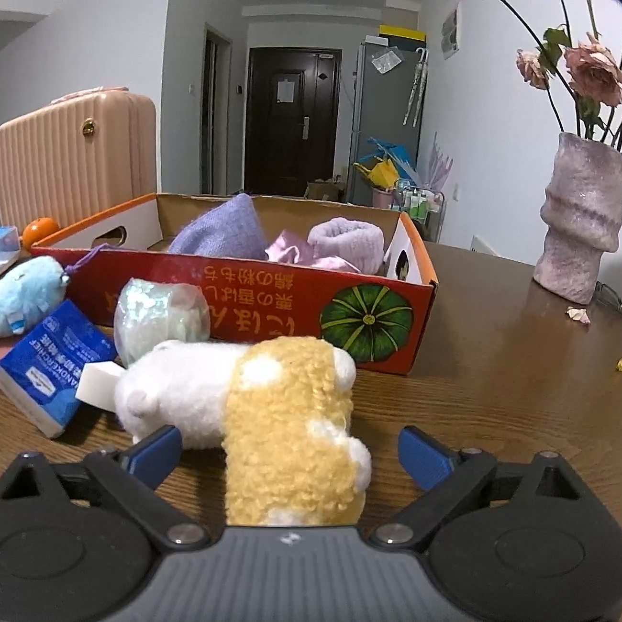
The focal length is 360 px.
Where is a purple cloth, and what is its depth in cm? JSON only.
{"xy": [228, 229], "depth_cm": 29.0}
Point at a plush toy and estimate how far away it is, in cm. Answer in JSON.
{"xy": [31, 290], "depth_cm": 18.6}
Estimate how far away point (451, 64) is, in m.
1.448
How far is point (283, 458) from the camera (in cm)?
10.5
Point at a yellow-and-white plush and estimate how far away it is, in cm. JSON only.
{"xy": [297, 467], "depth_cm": 10.2}
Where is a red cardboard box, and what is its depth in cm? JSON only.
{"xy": [377, 318], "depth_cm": 21.8}
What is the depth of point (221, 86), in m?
3.090
